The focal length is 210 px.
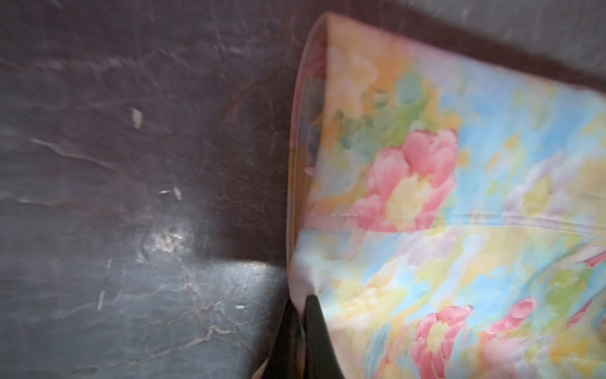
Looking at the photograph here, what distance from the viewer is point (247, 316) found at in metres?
0.115

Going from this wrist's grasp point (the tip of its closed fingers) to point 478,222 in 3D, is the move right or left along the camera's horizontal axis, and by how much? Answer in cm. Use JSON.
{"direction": "right", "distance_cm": 8.4}

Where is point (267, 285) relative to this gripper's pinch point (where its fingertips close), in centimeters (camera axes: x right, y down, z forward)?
(-1.7, -0.3, 1.9)

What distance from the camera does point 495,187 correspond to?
93mm

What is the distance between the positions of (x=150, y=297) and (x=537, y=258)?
20.5cm

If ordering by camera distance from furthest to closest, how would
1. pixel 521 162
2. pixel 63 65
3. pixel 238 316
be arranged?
pixel 238 316
pixel 521 162
pixel 63 65

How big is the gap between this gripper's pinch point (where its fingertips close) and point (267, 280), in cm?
2.5

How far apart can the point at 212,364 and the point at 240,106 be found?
13.0 centimetres

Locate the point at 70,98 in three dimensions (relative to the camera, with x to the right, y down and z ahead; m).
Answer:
(-0.077, -0.028, 0.071)

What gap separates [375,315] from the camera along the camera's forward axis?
0.118 meters

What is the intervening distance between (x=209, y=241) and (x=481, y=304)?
163 millimetres

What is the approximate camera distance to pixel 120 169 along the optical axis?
0.266 ft

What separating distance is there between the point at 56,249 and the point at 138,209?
0.034 meters

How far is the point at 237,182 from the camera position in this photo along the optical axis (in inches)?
3.66

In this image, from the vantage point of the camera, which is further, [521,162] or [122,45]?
[521,162]

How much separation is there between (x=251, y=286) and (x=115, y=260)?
6.0 cm

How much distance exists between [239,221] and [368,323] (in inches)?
3.54

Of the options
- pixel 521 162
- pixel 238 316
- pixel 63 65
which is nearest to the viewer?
pixel 63 65

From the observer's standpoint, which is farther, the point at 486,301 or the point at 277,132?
the point at 486,301

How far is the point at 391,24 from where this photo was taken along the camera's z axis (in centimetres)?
8.5

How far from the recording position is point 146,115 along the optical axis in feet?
0.256

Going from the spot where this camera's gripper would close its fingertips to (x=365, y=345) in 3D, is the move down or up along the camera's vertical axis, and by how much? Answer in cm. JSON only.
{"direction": "down", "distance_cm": 3.4}

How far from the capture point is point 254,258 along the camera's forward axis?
10.6 cm

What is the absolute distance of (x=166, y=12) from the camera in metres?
0.071

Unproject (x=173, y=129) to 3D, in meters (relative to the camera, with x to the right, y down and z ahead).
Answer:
(-0.049, -0.021, 0.081)

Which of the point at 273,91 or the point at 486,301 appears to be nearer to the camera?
the point at 273,91

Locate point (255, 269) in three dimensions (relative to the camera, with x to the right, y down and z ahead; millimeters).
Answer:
(-23, 38, 108)
